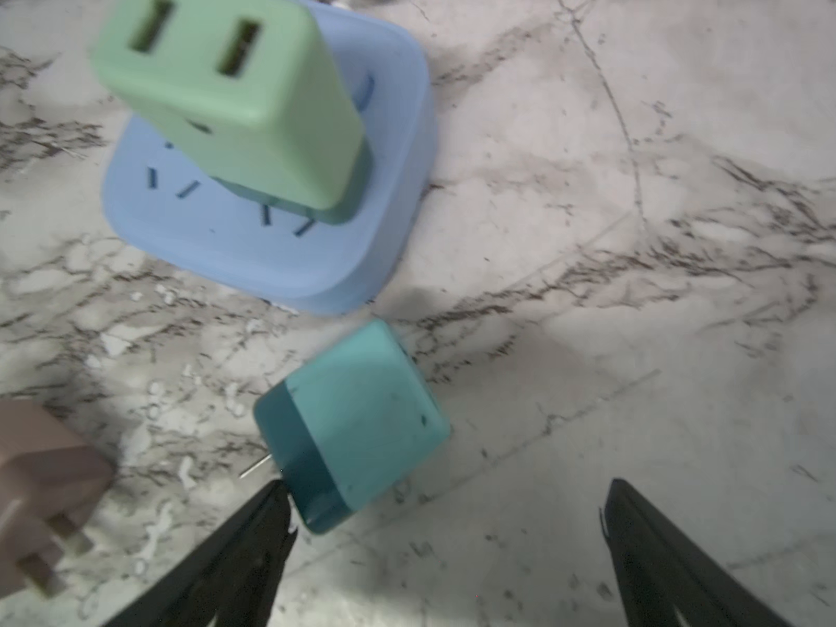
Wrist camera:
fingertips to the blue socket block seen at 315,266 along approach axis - 4 cm.
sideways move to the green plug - 4 cm left.
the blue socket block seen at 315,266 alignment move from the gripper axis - 4 cm left; 5 cm up.
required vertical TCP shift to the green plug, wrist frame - 9 cm up.
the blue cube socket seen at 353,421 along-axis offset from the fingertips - 1 cm.
